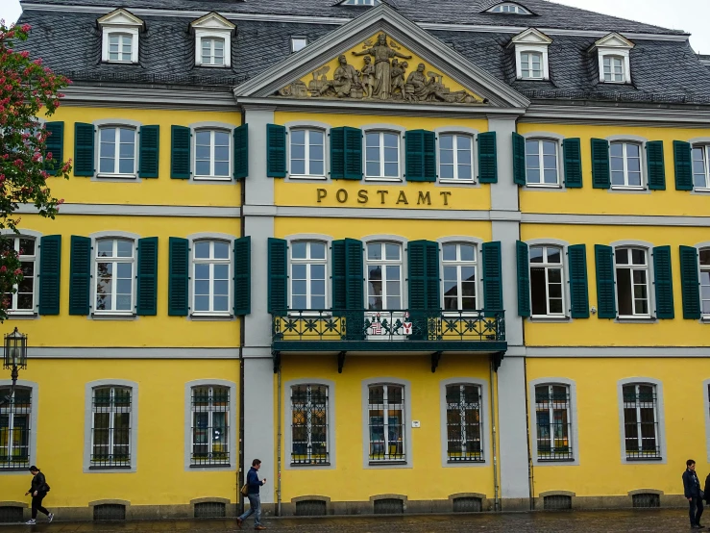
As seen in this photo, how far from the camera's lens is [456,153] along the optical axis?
28578mm

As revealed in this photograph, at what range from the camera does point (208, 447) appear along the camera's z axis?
26281 millimetres

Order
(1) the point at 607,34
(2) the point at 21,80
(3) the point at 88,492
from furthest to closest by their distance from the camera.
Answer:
(1) the point at 607,34 → (3) the point at 88,492 → (2) the point at 21,80

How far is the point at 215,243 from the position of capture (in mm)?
27234

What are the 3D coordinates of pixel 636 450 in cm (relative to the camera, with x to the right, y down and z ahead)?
(771, 504, 2808)

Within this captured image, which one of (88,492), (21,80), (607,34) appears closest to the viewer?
(21,80)

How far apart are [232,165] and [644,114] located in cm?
1187

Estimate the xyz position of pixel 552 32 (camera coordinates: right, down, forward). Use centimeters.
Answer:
(618, -731, 3200)

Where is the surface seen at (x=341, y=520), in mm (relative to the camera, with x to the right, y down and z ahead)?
(-330, 6243, 25172)

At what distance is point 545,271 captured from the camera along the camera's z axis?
93.9ft

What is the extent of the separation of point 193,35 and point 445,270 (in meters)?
9.87

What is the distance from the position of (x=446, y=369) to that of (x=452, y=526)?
15.9ft

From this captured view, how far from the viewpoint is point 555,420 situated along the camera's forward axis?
2786 centimetres

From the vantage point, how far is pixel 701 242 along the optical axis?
2934 cm

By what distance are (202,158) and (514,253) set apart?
888 cm

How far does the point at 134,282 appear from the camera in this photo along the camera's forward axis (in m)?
26.6

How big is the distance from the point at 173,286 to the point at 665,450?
1404 cm

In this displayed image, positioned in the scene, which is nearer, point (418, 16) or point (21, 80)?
point (21, 80)

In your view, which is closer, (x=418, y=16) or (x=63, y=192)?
(x=63, y=192)

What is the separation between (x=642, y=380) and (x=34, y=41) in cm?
1934

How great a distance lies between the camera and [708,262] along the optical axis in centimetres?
2953

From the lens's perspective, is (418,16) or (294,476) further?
(418,16)

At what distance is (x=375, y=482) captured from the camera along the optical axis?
2656 centimetres
